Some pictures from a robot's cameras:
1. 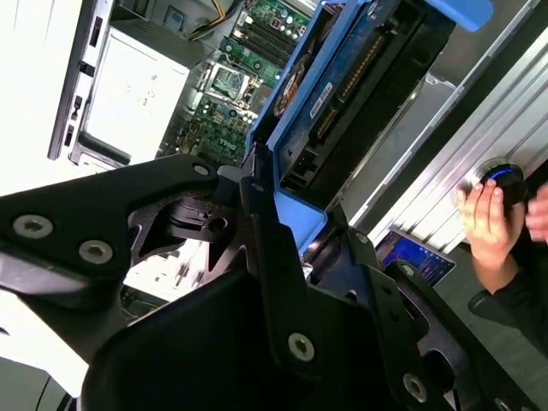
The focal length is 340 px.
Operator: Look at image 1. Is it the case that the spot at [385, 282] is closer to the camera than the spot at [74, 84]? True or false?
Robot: true
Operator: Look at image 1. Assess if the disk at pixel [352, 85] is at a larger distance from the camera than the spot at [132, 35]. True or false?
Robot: false
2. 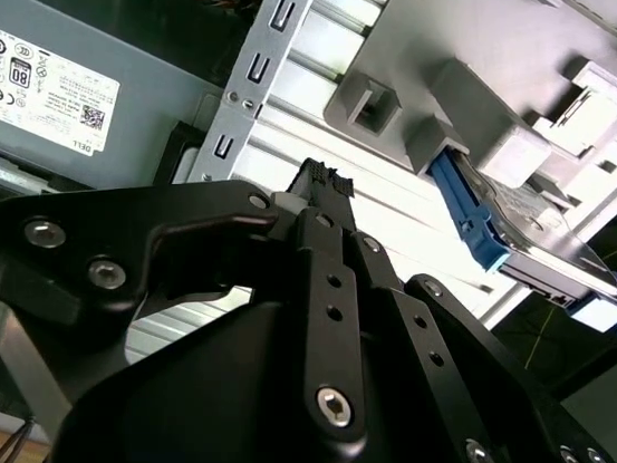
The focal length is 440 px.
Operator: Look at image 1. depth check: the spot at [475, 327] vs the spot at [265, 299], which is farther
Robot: the spot at [475, 327]
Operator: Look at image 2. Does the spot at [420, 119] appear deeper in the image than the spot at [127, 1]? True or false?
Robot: true
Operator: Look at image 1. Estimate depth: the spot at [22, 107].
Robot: approximately 13.2 inches
